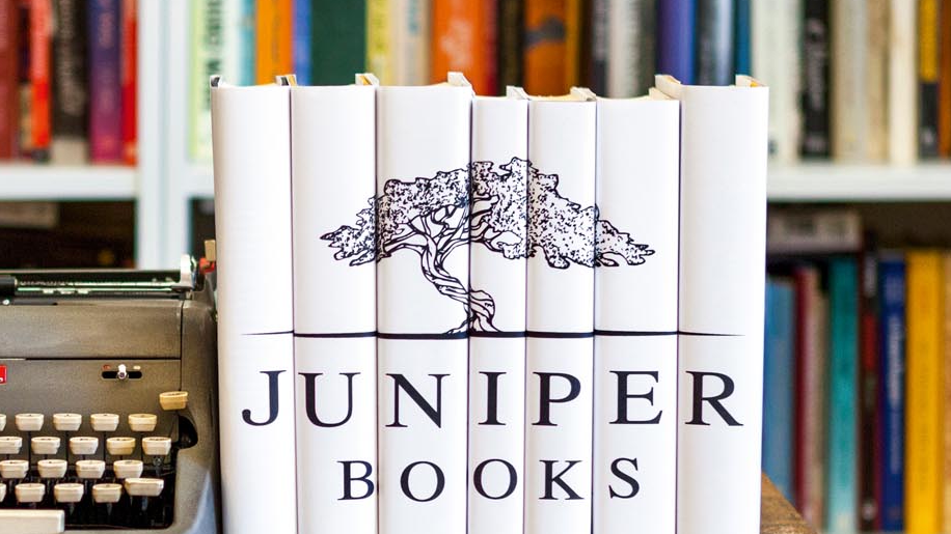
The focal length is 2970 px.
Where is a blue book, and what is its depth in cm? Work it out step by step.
Position in the image: (889, 392)
Opposite edges: (889, 531), (892, 252)
Size in the image = √((892 - 889)² + (531 - 252)²) = 279 px
Actual size ≈ 20.9 cm
Depth = focal length × actual size / size in the image = 2970 × 20.9 / 279 = 222.5 cm
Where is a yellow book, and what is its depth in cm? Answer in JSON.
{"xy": [922, 392], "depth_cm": 222.1}
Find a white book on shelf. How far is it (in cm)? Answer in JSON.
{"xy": [422, 318], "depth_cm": 155.9}
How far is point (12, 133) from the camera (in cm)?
219.8
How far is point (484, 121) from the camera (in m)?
1.550
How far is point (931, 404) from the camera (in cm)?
222.3
